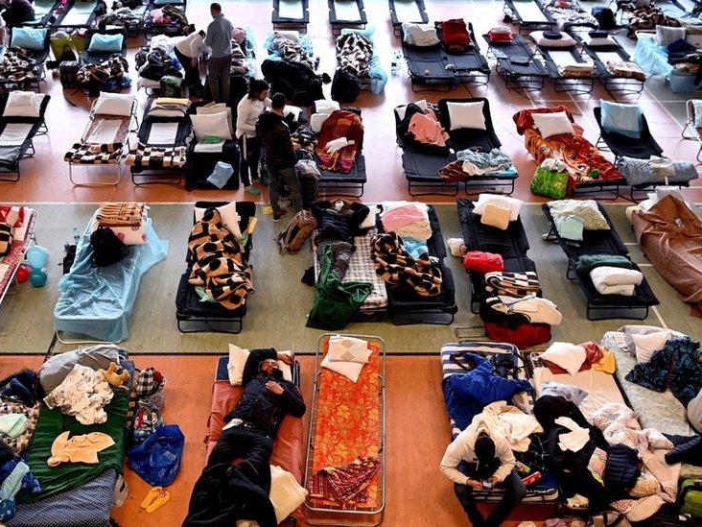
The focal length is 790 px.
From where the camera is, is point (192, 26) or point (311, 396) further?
point (192, 26)

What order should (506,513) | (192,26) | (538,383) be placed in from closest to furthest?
(506,513)
(538,383)
(192,26)

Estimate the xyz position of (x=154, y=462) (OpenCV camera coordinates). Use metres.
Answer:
(-1.86, 1.89, 7.39)

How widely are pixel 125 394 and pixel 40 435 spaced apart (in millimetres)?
864

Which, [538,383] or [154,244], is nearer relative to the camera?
[538,383]

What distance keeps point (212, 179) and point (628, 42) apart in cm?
995

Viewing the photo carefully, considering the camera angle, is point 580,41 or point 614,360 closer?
point 614,360

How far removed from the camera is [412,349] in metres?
8.90

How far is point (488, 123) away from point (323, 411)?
6317mm

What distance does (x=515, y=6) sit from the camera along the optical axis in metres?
17.1

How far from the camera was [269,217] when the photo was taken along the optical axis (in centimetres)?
1089

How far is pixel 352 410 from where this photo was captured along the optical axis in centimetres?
788

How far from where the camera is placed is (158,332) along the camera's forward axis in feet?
29.3

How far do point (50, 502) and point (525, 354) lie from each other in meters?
4.99

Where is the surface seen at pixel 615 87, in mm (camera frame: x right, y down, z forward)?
(4871, -3242, 14787)

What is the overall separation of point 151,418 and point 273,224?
3821 millimetres

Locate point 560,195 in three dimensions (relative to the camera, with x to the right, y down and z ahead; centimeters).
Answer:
(298, -97, 1138)

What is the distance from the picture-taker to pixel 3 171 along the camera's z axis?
38.0ft

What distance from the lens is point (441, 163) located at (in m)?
11.6

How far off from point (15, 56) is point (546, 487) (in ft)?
38.6

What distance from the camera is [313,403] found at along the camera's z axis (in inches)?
314

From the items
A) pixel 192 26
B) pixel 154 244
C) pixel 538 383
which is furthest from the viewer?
pixel 192 26

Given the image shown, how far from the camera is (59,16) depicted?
15.7 meters
